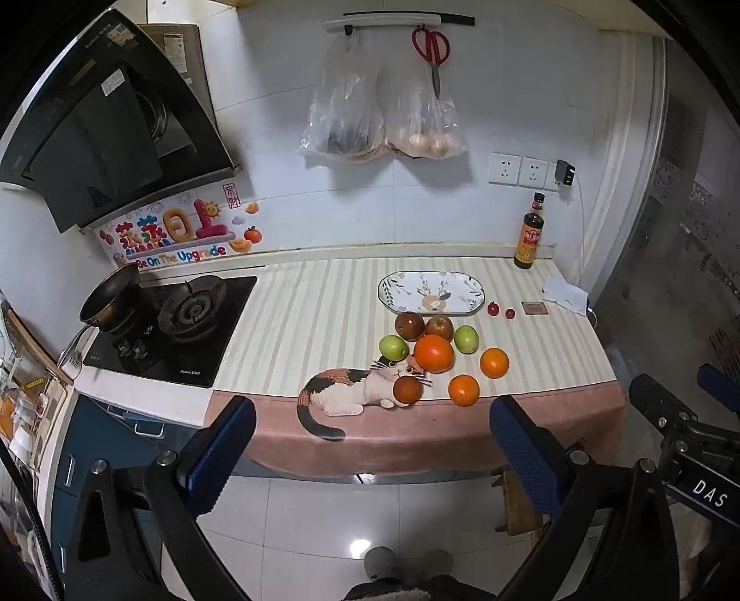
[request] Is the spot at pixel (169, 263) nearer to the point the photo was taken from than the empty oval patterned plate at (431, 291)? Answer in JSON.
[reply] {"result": false}
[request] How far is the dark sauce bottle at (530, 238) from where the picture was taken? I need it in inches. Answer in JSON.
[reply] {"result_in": 28.0}
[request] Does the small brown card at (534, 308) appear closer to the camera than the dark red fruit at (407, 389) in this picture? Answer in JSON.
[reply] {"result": false}
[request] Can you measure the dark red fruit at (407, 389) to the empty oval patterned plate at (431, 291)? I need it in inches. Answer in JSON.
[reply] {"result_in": 12.3}
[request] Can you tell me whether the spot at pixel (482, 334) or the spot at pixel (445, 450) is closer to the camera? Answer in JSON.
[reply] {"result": "spot at pixel (445, 450)"}
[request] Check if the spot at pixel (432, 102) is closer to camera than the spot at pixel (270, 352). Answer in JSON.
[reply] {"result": true}
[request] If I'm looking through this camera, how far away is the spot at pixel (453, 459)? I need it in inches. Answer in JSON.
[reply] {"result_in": 20.7}
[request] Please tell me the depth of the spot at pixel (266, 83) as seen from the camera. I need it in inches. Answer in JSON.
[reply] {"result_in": 18.6}
